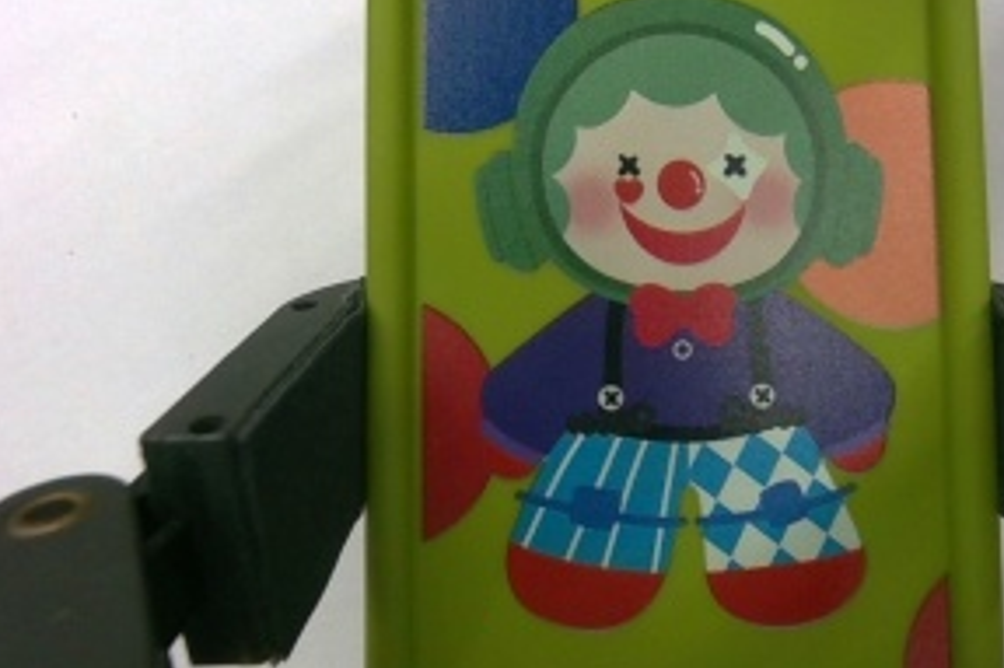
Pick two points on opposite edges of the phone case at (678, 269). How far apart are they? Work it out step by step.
Physical size: about 6.9 cm
Edge pixels: (372, 269), (984, 269)
Apparent size = 984 - 372 = 612 px
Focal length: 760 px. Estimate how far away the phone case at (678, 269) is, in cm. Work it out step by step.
Distance from the camera = focal length * physical size / apparent size = 760 * 6.9 / 612 = 8.6 cm
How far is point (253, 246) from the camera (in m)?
0.201
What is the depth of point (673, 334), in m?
0.085
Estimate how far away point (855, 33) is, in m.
0.087
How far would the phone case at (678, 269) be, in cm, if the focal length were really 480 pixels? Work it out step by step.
Distance from the camera = focal length * physical size / apparent size = 480 * 6.9 / 612 = 5.4 cm
